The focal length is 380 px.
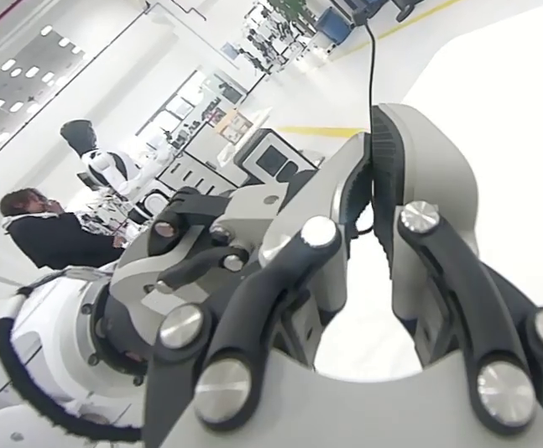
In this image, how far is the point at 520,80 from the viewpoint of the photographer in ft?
1.286

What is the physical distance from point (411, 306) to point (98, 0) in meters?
7.910

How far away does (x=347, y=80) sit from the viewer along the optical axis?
369.2 centimetres

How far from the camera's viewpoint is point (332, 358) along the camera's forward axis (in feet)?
1.460

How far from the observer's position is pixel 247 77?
21.194ft

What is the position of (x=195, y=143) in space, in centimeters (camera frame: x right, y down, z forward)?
(-65.6, -76.0, 361.1)

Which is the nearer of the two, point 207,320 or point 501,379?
point 501,379

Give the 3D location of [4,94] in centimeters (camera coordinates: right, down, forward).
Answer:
(-391.4, -209.6, 659.4)

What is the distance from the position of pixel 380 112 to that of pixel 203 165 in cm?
369.3

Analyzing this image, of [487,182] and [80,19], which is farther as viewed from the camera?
[80,19]

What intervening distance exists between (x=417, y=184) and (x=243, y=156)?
19.7cm

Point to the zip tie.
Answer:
(373, 48)

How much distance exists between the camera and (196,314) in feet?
0.267

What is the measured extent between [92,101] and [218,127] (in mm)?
4486

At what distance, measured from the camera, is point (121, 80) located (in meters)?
6.635

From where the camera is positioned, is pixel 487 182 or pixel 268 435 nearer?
pixel 268 435

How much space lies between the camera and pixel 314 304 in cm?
9.0

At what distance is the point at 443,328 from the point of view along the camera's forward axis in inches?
3.00
